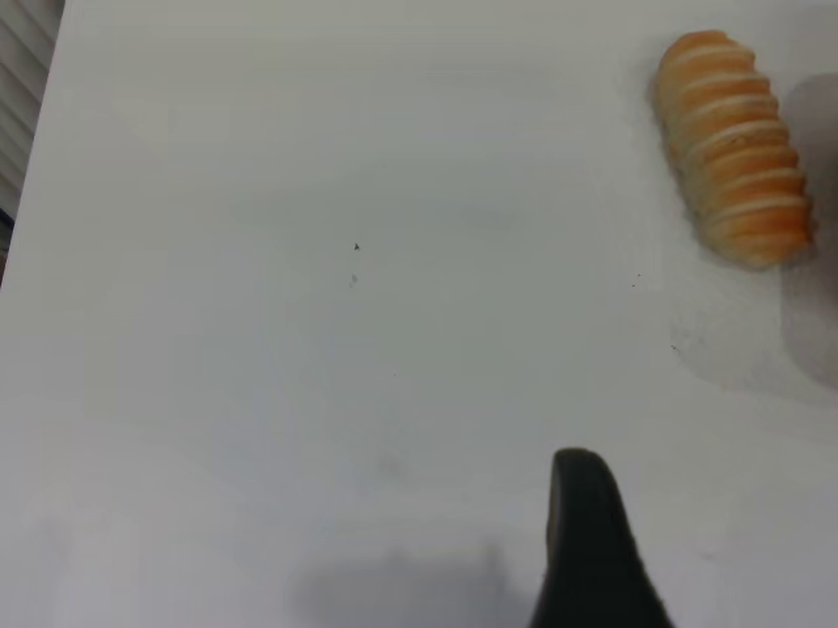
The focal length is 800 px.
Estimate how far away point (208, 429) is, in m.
0.444
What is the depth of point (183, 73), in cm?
51.6
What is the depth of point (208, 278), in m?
0.473
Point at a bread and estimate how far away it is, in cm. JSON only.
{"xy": [735, 160], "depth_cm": 44.3}
